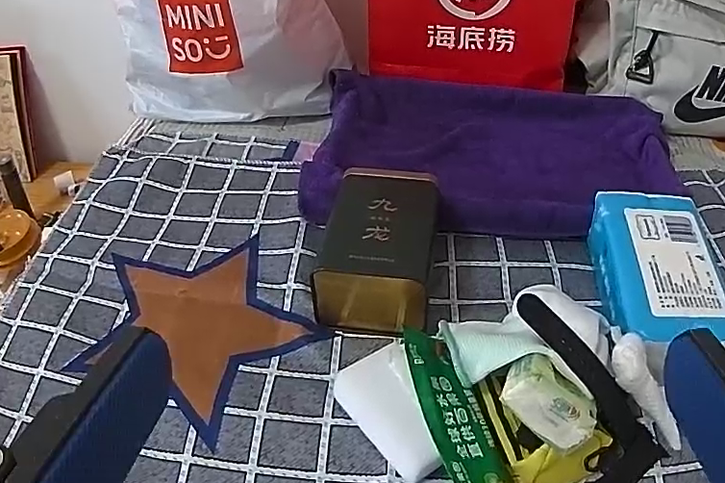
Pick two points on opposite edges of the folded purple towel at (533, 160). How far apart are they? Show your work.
Real span ≈ 35.4 cm
Opposite edges: (317, 147), (675, 169)
Span in pixels = √((675 − 317)² + (169 − 147)²) = 359 px
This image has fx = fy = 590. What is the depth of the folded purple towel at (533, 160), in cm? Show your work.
Distance = focal length × real span / span in pixels = 590 × 35.4 / 359 = 58.2 cm
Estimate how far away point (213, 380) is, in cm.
37.0
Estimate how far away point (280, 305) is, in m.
0.432
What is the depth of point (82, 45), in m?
0.765
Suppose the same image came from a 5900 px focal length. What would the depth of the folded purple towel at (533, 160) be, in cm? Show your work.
Distance = focal length × real span / span in pixels = 5900 × 35.4 / 359 = 581.8 cm
